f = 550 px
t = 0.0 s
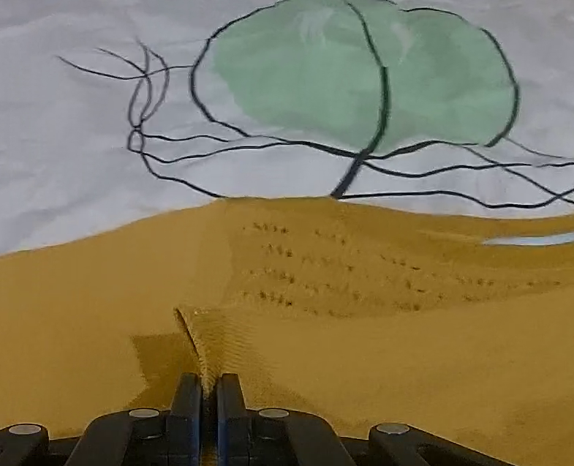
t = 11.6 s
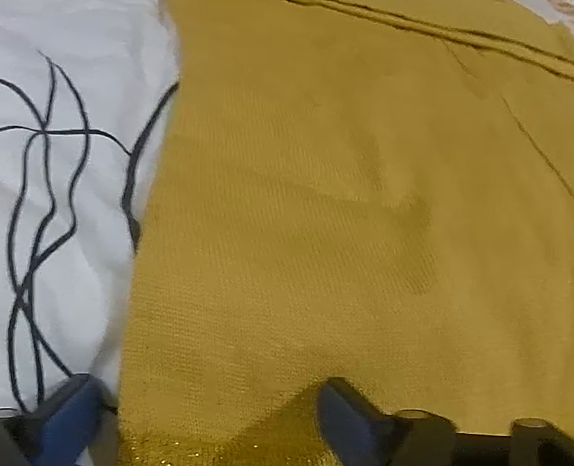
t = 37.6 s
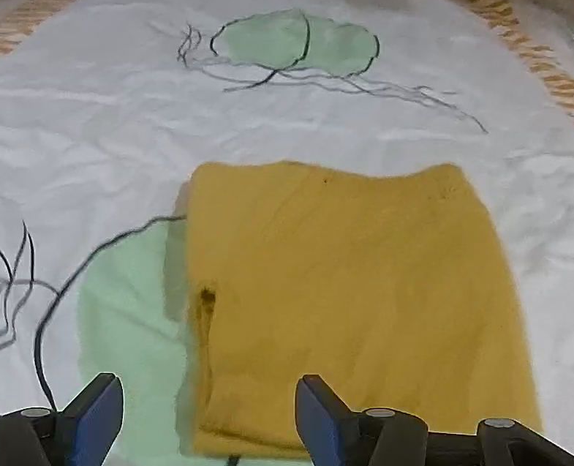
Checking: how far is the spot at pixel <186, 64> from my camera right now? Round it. 64 cm from the camera.
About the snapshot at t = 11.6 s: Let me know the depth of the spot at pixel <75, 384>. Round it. Close to 12 cm.
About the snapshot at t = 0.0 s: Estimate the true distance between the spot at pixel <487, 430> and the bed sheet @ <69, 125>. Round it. 28 cm or so.
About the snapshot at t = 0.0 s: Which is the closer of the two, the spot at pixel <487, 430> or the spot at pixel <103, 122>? The spot at pixel <487, 430>, it seems.
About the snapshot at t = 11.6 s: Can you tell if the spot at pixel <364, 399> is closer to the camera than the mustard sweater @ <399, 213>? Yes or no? Yes.
